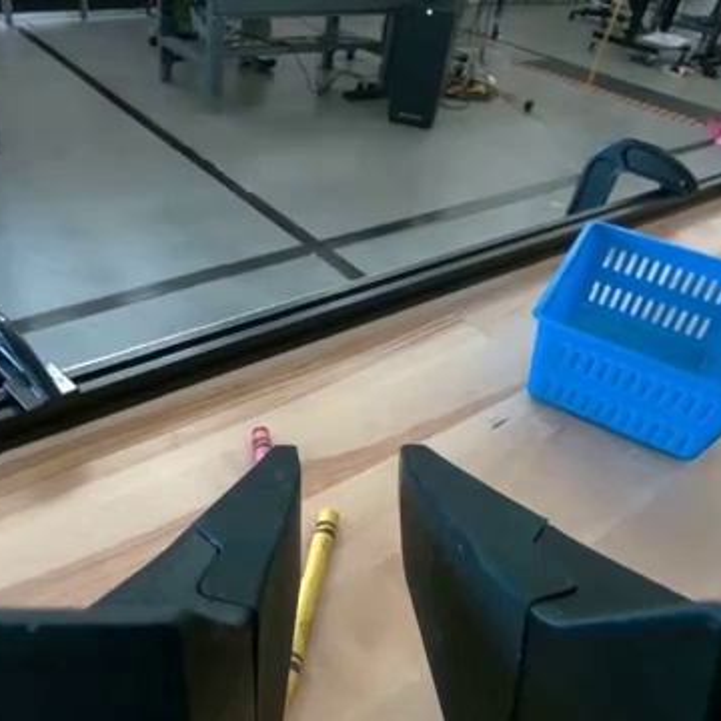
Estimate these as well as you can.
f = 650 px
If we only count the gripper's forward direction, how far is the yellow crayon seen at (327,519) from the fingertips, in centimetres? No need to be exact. 15
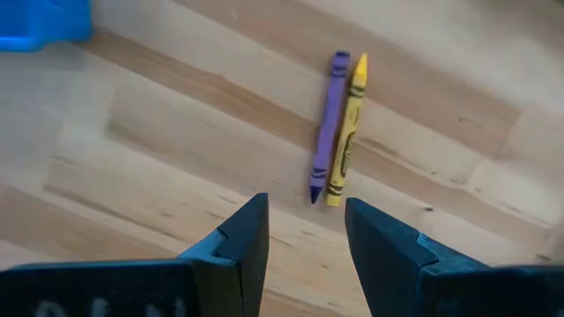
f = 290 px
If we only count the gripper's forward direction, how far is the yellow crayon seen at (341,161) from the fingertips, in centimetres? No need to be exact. 7
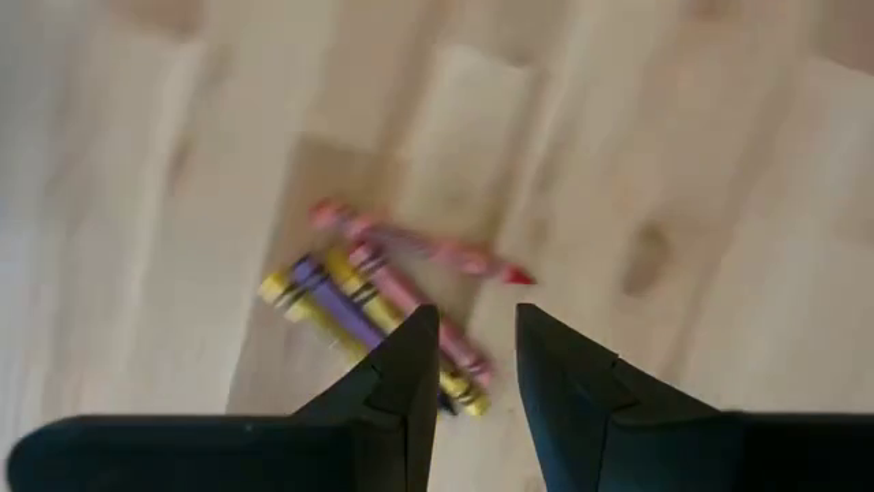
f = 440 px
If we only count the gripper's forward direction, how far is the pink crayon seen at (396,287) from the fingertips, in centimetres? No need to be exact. 7
